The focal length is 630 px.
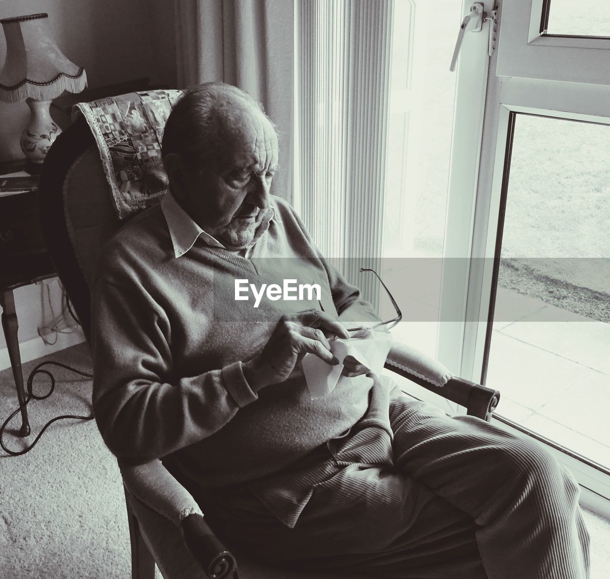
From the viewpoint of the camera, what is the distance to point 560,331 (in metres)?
1.97

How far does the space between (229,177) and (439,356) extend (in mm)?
1209

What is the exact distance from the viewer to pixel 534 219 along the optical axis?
1845 mm

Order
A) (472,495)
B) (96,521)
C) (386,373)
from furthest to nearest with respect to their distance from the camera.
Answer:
1. (386,373)
2. (96,521)
3. (472,495)

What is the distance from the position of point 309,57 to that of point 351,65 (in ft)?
0.60

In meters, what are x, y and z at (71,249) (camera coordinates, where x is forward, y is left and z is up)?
(1.28, 0.48, 0.08)

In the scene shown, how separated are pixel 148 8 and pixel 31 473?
1.84 m

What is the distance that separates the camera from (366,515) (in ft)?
3.58

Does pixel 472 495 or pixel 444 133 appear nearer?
pixel 472 495

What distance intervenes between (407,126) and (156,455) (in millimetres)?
1355

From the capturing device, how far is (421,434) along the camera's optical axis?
1.25 metres

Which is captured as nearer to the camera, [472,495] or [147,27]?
[472,495]

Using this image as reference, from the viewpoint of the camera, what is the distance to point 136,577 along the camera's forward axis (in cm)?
135

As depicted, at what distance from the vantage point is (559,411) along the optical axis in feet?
6.69

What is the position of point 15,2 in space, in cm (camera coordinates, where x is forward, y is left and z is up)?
(221, 102, 101)

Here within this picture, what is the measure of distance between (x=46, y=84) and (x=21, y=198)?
16.3 inches

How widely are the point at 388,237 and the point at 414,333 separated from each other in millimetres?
388

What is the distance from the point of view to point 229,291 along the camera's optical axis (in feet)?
4.16

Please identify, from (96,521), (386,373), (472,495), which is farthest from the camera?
(386,373)

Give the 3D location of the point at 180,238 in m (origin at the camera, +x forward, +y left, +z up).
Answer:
(1.23, 0.24, 0.10)

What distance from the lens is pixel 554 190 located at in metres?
1.78

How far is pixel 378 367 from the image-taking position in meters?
1.20

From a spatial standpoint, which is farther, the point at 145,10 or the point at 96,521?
the point at 145,10
